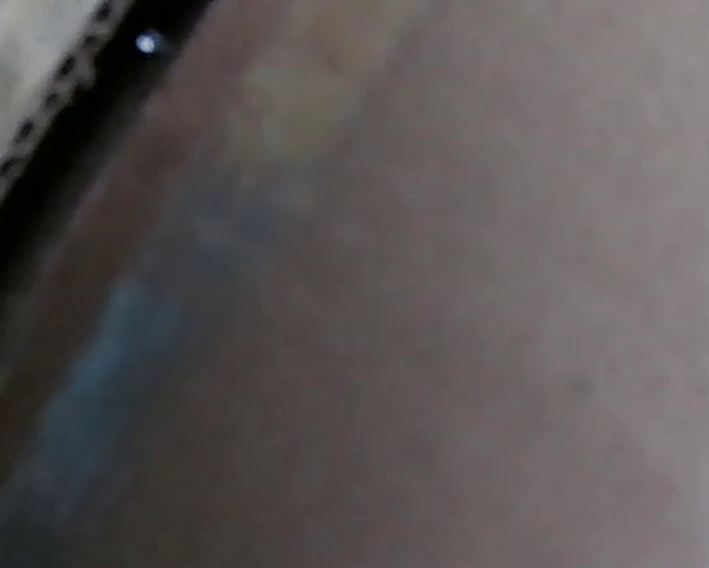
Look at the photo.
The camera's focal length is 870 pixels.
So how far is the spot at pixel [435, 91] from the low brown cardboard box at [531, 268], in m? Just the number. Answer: 0.018
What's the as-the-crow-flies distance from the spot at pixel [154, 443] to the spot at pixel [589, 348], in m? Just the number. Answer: 0.039
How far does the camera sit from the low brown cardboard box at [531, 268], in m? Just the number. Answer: 0.069
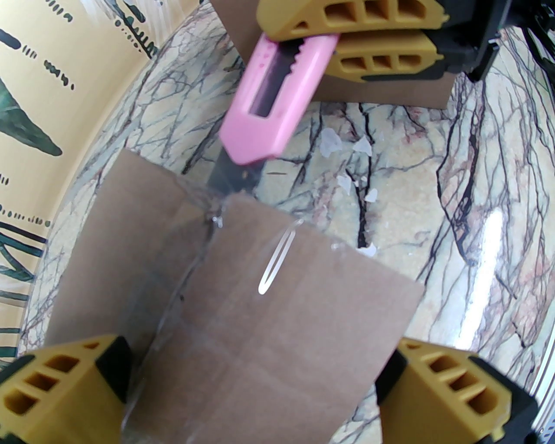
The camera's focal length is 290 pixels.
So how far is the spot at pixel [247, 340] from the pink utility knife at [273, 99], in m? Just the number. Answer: 0.077
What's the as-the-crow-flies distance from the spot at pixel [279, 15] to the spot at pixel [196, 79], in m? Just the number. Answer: 0.357
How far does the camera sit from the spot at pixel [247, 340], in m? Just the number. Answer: 0.077
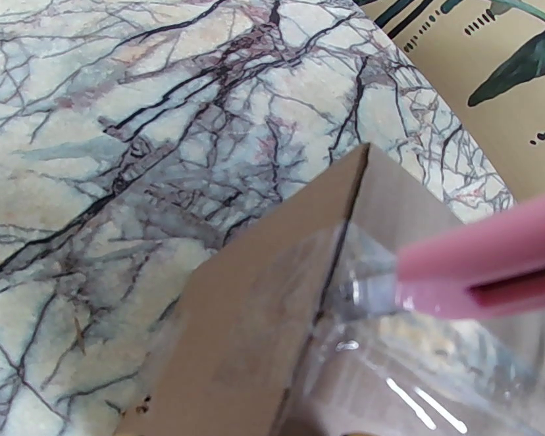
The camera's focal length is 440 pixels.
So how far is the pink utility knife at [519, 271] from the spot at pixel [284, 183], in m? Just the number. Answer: 0.285
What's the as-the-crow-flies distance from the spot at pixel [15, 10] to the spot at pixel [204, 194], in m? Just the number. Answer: 0.217
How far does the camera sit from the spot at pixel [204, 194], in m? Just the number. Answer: 0.298
